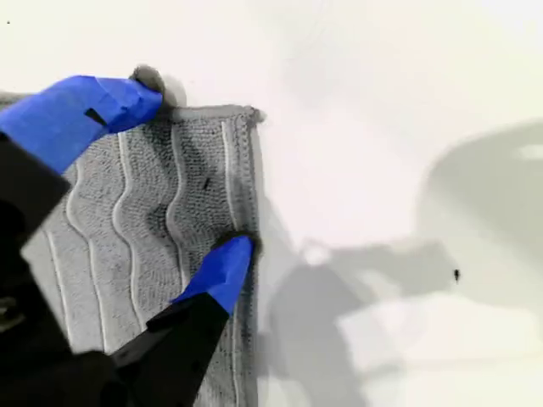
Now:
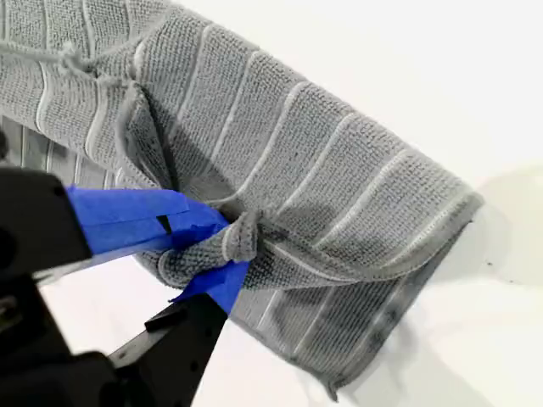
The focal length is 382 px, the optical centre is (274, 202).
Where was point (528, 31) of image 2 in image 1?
[481, 326]
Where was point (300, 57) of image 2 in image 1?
hidden
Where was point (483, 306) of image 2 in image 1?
out of view
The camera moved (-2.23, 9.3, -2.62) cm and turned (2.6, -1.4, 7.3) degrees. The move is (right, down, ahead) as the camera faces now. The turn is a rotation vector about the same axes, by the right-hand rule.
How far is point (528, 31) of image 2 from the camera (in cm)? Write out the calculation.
Same point in image 1: (481, 326)
Lens distortion: small
With the camera's turn undone = (481, 326) rotated by (-2.6, 1.4, -7.3) degrees = (512, 318)
Disparity in y = 318 − 31 = 287 px
Pixels from centre = 318 − 202 = 116 px
Depth = (focal length × move down − pixels from centre × move ahead) / disparity = (382 × 9.3 − 116 × (-2.62)) / 287 = (3552.6 − (-303.92)) / 287 = 3856.52 / 287 = 13.4 cm
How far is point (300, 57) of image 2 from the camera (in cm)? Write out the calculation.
Same point in image 1: hidden, so can't triangulate
Depth ≈ 16.7 cm
